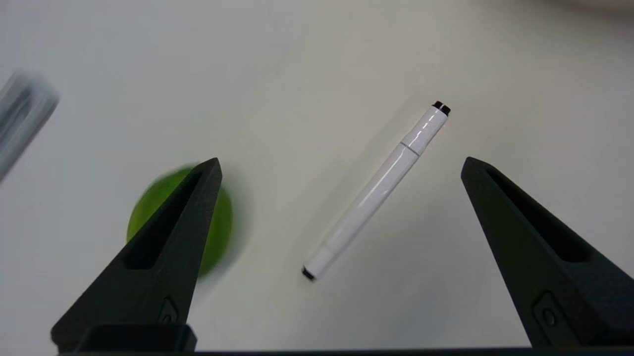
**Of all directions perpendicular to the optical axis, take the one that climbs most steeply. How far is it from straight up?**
78°.

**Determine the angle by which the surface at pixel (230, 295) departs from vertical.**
90°.

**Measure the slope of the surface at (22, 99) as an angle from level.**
11°.

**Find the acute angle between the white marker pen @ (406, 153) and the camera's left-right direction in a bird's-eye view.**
53°.

